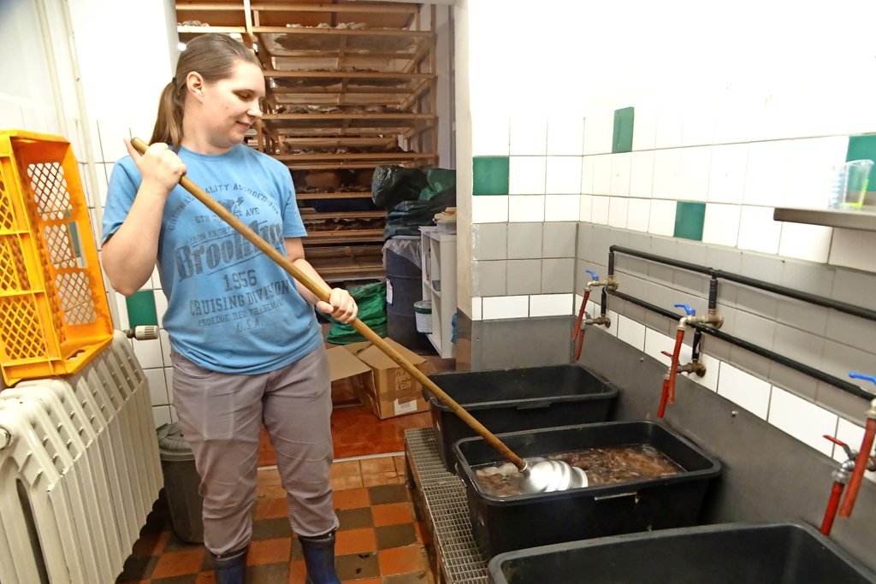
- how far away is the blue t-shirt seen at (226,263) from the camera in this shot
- 1.623 meters
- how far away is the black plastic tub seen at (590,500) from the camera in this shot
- 1.768 meters
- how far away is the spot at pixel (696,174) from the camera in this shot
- 1.906 meters
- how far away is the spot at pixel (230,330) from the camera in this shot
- 1.637 meters
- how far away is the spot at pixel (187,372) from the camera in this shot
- 1.664 meters
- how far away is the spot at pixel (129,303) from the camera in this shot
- 2.316 meters
